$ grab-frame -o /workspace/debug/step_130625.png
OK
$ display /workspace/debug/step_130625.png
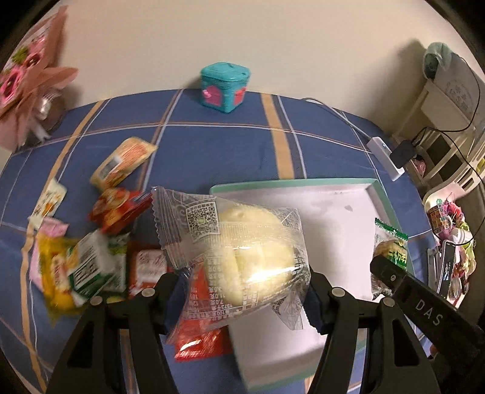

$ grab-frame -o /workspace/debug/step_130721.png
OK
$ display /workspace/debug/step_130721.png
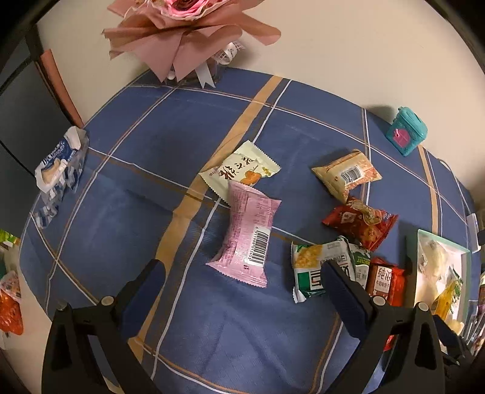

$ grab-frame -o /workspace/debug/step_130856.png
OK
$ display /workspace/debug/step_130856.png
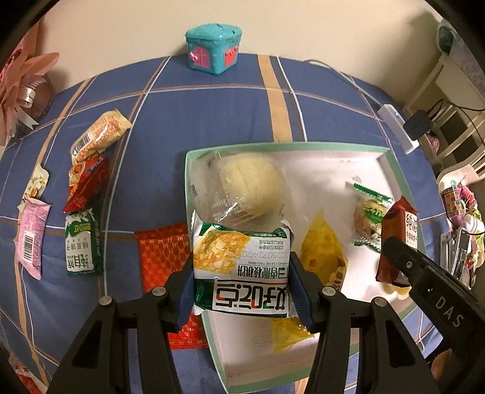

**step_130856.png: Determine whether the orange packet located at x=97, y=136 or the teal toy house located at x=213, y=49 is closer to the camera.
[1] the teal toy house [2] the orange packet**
[2] the orange packet

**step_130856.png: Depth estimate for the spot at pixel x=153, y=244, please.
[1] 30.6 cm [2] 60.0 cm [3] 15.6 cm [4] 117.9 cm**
[3] 15.6 cm

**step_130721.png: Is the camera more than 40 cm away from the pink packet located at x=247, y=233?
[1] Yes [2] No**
[2] No

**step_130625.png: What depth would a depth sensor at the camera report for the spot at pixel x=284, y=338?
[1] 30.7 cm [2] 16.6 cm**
[2] 16.6 cm

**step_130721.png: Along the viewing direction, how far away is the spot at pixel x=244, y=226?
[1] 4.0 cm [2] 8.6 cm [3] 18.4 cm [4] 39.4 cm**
[3] 18.4 cm

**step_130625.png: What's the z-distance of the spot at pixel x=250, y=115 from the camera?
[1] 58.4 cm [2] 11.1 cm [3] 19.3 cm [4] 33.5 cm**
[4] 33.5 cm

